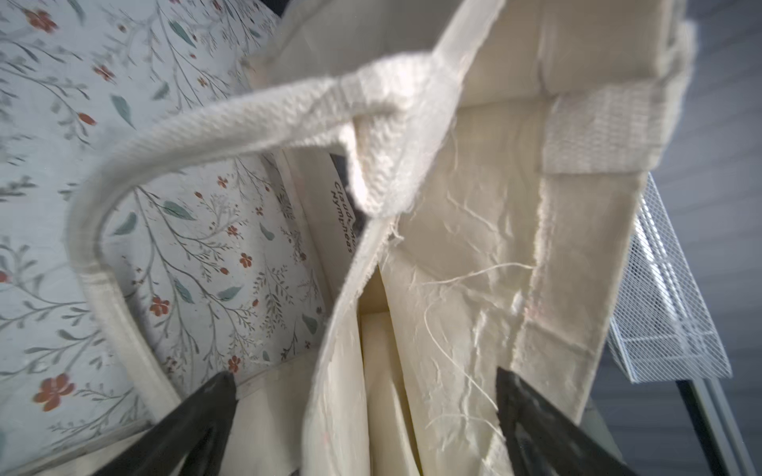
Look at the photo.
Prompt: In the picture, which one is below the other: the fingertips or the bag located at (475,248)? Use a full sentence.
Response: In the picture, the fingertips are below the bag located at (475,248).

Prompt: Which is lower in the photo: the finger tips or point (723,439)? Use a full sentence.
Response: In the photo, point (723,439) appears lower than the finger tips.

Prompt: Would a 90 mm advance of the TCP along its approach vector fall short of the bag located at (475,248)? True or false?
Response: false

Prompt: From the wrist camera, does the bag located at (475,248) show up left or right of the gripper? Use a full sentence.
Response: From the hand's current position, the bag located at (475,248) is to the right.

